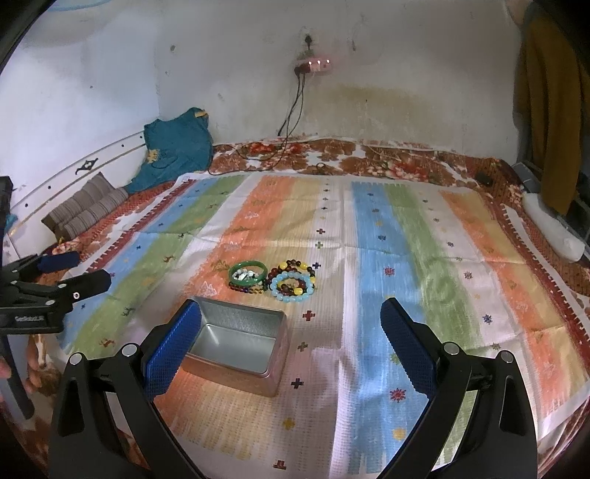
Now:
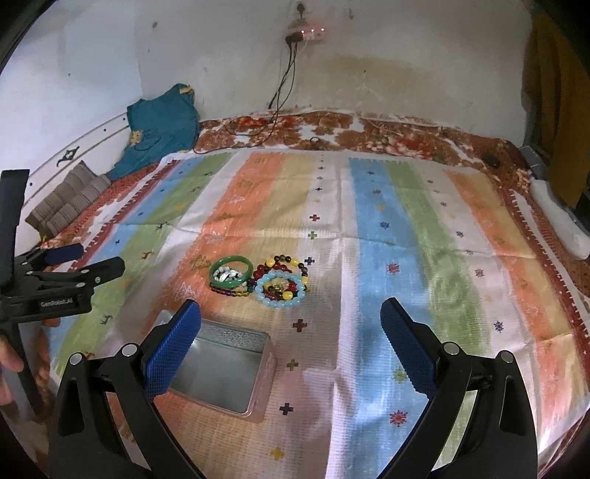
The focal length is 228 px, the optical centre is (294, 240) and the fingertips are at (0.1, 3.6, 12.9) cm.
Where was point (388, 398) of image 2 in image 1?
[387, 377]
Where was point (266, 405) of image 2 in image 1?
[279, 381]
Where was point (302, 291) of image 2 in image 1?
[310, 288]
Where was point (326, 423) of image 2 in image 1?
[333, 393]
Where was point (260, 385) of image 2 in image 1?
[274, 363]
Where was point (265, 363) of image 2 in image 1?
[278, 345]
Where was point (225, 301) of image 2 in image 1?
[243, 297]
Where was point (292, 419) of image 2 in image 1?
[302, 392]
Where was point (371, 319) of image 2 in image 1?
[370, 311]
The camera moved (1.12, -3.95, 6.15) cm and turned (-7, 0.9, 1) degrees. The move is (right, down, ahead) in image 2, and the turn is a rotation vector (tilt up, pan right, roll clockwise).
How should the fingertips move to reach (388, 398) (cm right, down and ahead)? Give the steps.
Same point in image 1: (387, 377)
Lens distortion: too large to triangulate
Estimated depth ≈ 20.3 cm
Right of the camera ≈ 11.0 cm
Down from the camera ≈ 18.6 cm
Offset = (right, down, depth) - fingertips = (11.0, 18.6, 20.3) - (0.1, 3.6, 12.9) = (10.9, 15.0, 7.4) cm
Would the fingertips close on that exact spot? no
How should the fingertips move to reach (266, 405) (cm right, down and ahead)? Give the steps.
Same point in image 1: (279, 381)
Lens distortion: too large to triangulate
Estimated depth ≈ 20.2 cm
Right of the camera ≈ -3.1 cm
Down from the camera ≈ 18.2 cm
Offset = (right, down, depth) - fingertips = (-3.1, 18.2, 20.2) - (0.1, 3.6, 12.9) = (-3.2, 14.6, 7.3) cm
Would the fingertips close on that exact spot? no
